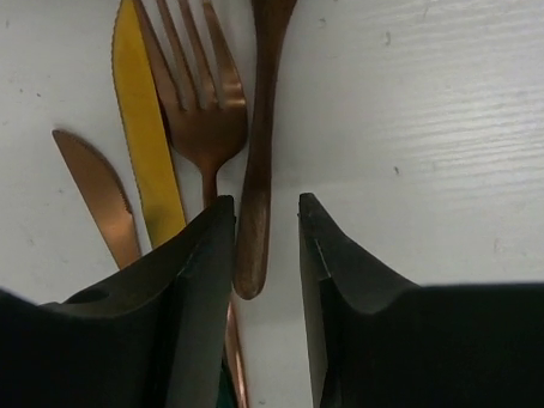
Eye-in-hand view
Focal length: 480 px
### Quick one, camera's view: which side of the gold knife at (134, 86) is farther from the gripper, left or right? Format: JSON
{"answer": "left"}

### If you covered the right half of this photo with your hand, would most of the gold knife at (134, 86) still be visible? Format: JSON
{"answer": "yes"}

